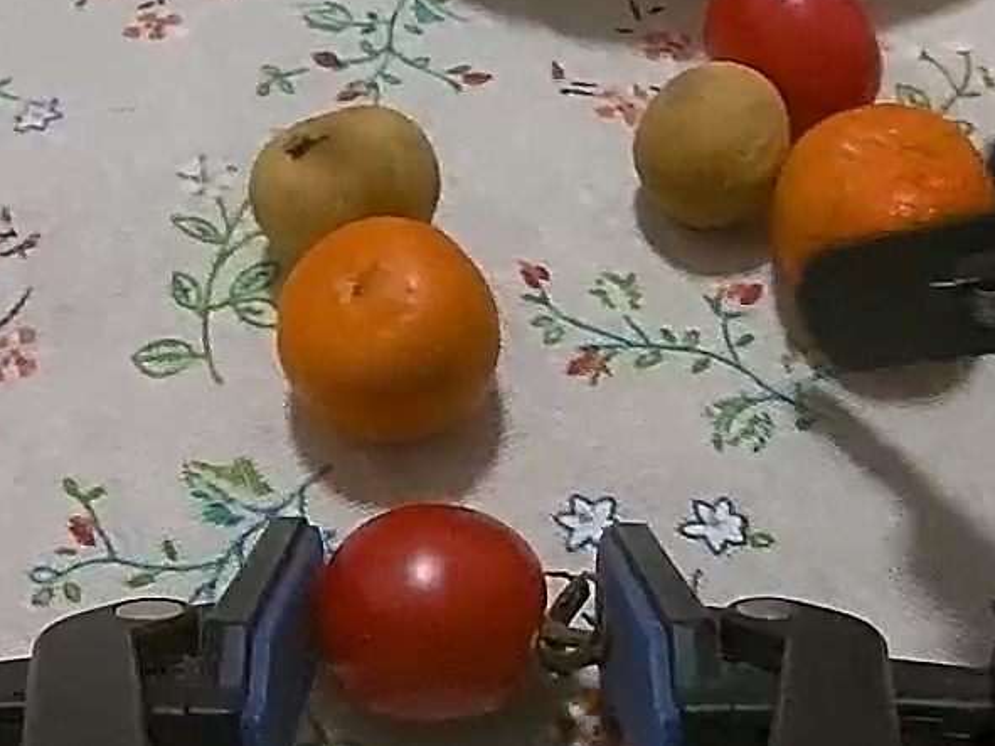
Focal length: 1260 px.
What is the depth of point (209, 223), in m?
0.203
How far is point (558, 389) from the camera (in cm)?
18.3
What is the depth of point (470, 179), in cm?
20.9
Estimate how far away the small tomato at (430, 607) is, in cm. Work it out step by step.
Real size ≈ 2.4 cm
Edge pixels: (430, 504), (430, 721)
Size in pixels = 721 - 504 = 217 px
Distance = focal length · real size / size in pixels = 1260 · 2.4 / 217 = 13.9 cm
